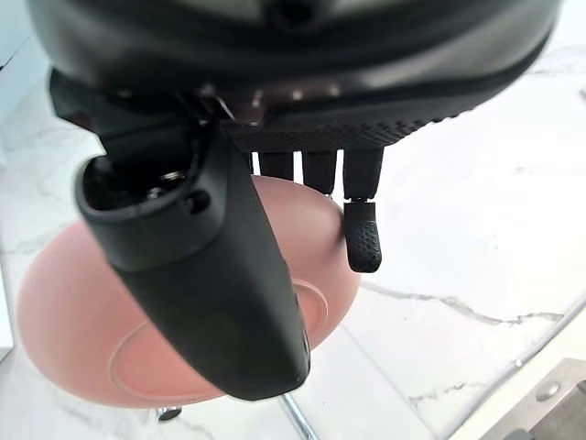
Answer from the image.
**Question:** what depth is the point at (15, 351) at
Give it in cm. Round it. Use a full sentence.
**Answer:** The camera is separated from the point at (15, 351) by 72 cm.

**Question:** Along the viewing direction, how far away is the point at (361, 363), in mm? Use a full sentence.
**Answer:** The camera sees the point at (361, 363) at a depth of 429 mm.

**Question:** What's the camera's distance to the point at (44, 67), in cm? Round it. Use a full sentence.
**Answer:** Along the camera's viewing axis, the point at (44, 67) is 108 cm out.

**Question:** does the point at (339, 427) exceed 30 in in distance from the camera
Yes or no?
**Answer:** no

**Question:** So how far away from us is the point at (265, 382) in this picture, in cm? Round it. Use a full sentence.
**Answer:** The estimated depth of the point at (265, 382) from the camera is 7 cm.

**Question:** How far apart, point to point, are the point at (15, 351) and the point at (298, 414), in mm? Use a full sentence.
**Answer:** The distance from the point at (15, 351) to the point at (298, 414) is 816 mm.

